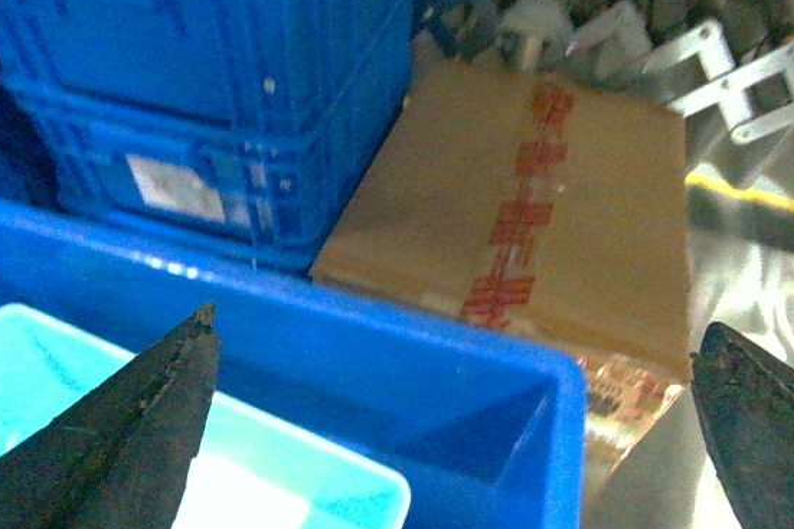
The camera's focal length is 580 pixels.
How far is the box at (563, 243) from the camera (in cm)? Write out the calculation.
Actual size ~ 41.9 cm
Endpoints: (393, 128), (688, 328)
Size in pixels = sqrt((688 - 393)**2 + (328 - 128)**2) = 356 px
Distance = focal length * actual size / size in pixels = 580 * 41.9 / 356 = 68.3 cm
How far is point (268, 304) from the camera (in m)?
0.36
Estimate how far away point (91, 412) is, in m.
0.07
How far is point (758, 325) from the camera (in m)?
0.81
